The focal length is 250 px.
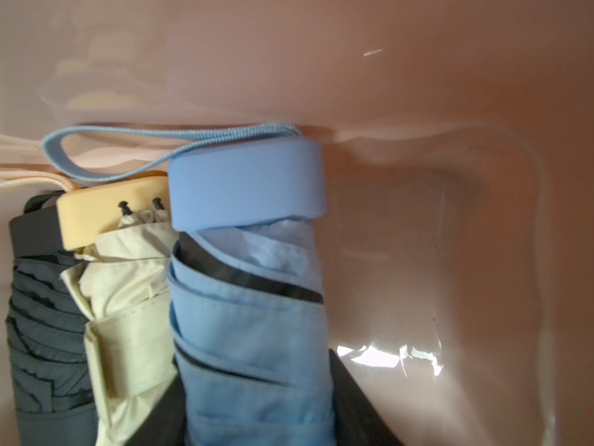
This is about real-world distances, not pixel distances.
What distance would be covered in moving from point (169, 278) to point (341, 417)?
2.20 inches

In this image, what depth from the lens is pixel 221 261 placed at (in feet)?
0.202

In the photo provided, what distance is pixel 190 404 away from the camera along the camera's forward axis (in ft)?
0.195

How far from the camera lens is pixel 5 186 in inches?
3.76

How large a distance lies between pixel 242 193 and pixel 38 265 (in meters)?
0.127

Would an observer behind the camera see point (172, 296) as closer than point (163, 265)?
Yes

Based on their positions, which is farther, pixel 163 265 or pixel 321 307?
pixel 163 265

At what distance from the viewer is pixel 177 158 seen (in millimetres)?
60

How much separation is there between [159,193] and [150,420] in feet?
0.231

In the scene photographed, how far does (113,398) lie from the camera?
0.083 meters

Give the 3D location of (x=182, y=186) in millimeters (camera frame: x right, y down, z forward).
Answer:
(-30, -9, 62)

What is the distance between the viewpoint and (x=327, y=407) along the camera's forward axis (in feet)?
0.216

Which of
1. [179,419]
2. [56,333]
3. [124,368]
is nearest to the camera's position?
[179,419]

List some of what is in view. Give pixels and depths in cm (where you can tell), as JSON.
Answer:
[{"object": "cream umbrella", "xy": [128, 309], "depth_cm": 8.7}, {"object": "black umbrella", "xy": [43, 327], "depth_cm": 10.9}, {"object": "blue umbrella", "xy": [251, 309]}]

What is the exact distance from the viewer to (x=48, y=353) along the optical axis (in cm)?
11.1

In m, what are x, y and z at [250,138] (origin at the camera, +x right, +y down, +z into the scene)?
(-0.012, -0.021, 0.063)

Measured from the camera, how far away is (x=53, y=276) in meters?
0.109

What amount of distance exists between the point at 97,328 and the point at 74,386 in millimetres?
62
